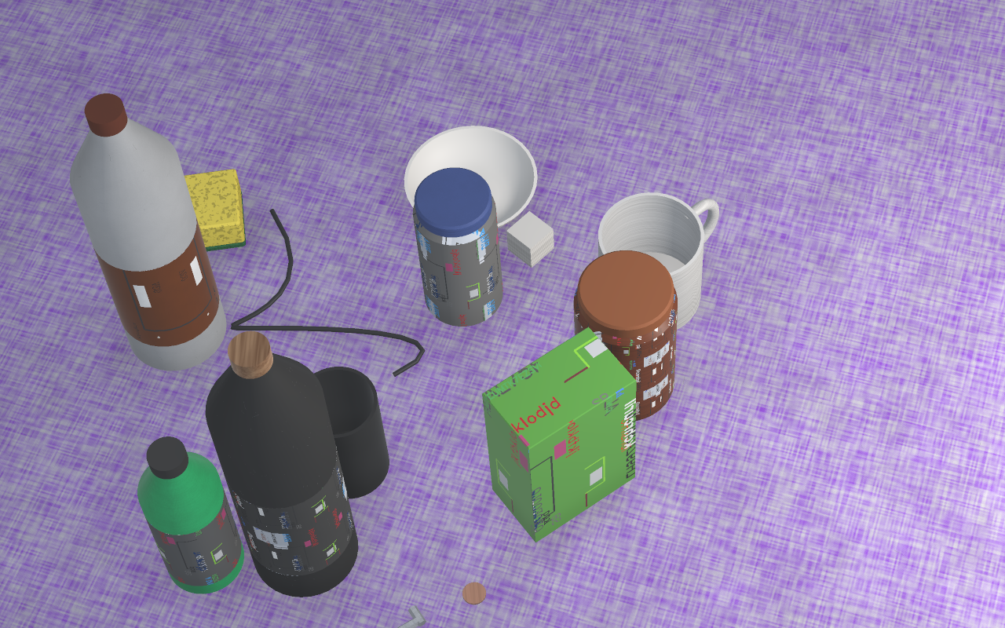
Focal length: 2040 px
Camera distance of the jar located at x=458, y=246?
[1] 1.05m
[2] 0.40m
[3] 1.70m
[4] 0.65m
[3] 1.70m
what's the real distance the jar located at x=458, y=246 to the bottle located at x=282, y=469
[1] 0.29m
[2] 0.49m
[1] 0.29m
Quick one: depth of the surface at x=211, y=592?
[1] 0.85m
[2] 1.68m
[2] 1.68m
Can you tell how far the surface at x=24, y=228 is from the camera?
[1] 1.89m
[2] 0.88m
[3] 4.06m
[1] 1.89m
From where this photo was taken, how far away is the bottle located at x=282, y=469?
[1] 0.98m
[2] 1.50m
[2] 1.50m
